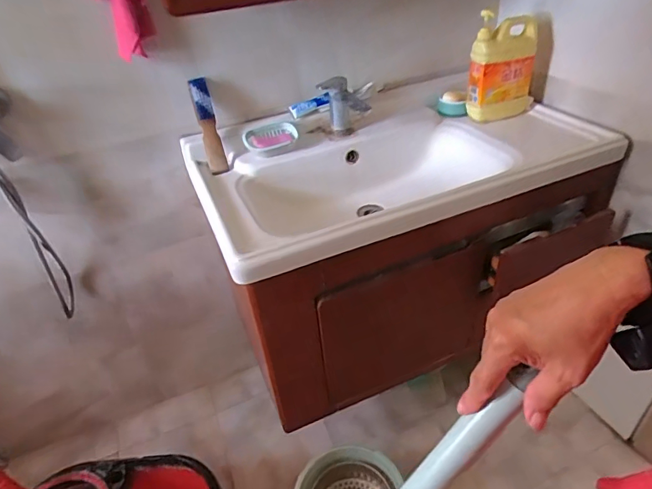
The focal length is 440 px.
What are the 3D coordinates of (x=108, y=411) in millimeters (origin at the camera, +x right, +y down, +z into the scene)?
(-621, 477, 1270)

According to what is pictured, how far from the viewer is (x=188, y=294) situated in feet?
3.951

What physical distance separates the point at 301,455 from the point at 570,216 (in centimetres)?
93.9

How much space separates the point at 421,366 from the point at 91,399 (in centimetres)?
90.4

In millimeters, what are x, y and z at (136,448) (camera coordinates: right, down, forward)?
(-568, 611, 1331)

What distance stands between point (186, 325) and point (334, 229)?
69.0cm

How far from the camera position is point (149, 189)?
102.6cm

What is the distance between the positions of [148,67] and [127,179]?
249 mm

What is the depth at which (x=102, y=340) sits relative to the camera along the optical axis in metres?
1.172

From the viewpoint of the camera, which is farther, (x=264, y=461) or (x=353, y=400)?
(x=264, y=461)

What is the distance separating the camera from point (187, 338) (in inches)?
50.12

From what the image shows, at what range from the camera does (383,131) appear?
109.2cm

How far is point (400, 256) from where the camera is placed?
0.855m

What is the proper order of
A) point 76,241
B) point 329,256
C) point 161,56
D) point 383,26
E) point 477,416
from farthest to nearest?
1. point 383,26
2. point 76,241
3. point 161,56
4. point 329,256
5. point 477,416

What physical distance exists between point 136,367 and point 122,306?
0.699ft

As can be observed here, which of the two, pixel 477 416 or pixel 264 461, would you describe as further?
pixel 264 461

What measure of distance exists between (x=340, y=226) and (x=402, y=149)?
0.438 metres

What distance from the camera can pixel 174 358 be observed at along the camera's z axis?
1287 millimetres

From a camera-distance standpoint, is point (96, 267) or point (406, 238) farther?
point (96, 267)

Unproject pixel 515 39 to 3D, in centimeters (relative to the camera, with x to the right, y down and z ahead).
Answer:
(44.1, -47.7, 103.1)

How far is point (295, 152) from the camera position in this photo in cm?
103.5

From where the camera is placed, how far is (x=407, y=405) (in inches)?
50.38

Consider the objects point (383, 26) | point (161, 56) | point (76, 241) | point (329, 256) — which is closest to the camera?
point (329, 256)
